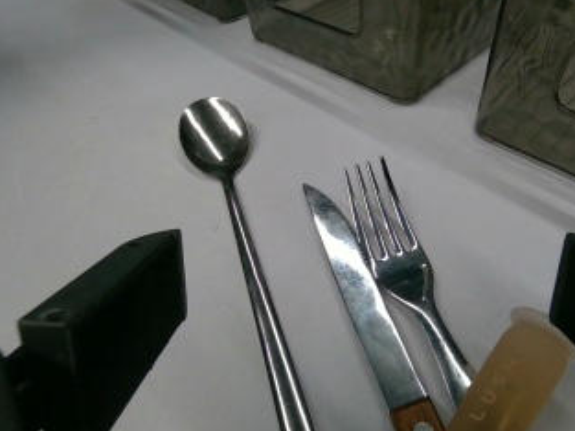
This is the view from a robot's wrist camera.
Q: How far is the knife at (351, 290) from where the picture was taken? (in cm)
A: 15.0 centimeters.
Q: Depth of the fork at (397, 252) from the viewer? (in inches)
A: 6.3 inches.
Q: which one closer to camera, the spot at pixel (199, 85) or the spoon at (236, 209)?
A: The spoon at (236, 209).
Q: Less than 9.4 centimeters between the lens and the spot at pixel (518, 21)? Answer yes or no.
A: No.
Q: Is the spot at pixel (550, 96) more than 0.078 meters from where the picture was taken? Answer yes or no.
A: Yes.
